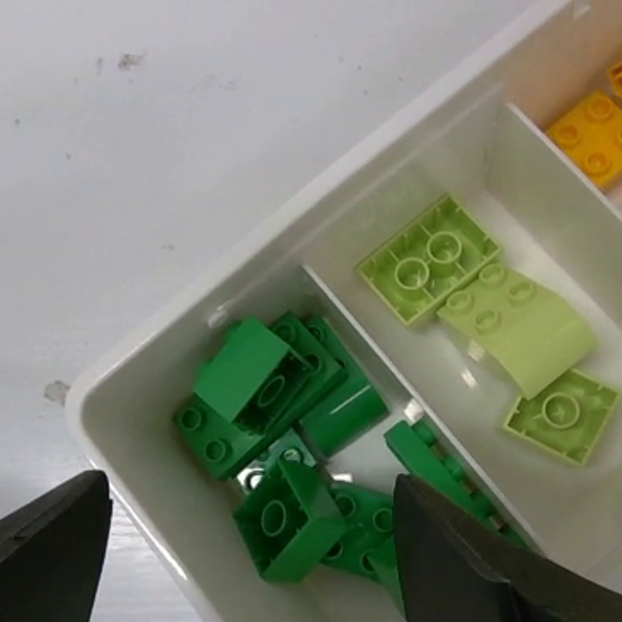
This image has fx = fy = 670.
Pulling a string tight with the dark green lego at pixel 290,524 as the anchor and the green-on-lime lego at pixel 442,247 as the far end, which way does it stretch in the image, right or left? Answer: right
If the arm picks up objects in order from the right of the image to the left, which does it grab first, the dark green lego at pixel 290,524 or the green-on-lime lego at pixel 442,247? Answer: the green-on-lime lego
